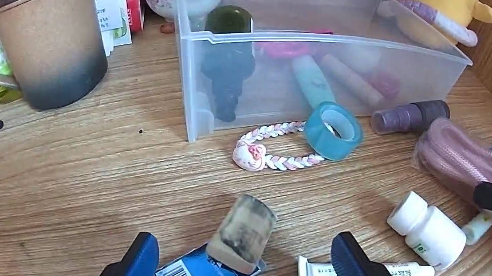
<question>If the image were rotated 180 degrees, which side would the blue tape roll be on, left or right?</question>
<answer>left</answer>
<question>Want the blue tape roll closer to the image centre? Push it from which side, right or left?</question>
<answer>right</answer>
